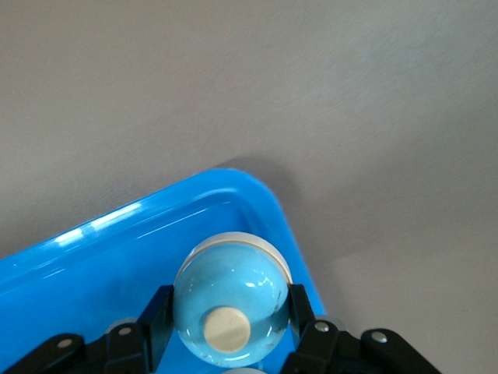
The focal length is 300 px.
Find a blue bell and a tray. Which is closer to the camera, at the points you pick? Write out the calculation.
Blue bell: pixel (229, 299), depth ~ 12.6 cm
Tray: pixel (100, 242), depth ~ 19.3 cm
Depths: 12.6 < 19.3
Answer: blue bell
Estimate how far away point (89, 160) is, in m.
0.21
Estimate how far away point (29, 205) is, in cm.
21.2
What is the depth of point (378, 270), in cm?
21.1
